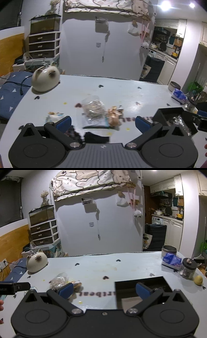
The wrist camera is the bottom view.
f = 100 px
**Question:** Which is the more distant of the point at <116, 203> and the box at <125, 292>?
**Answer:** the point at <116, 203>

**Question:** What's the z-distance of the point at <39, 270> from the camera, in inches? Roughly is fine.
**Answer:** 22 in

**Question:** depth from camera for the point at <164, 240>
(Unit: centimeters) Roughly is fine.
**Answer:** 132 cm

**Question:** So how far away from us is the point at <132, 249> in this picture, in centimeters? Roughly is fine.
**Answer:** 133 cm

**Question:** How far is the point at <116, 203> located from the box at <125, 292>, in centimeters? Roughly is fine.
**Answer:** 106 cm

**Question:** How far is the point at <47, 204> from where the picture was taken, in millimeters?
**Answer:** 981 mm

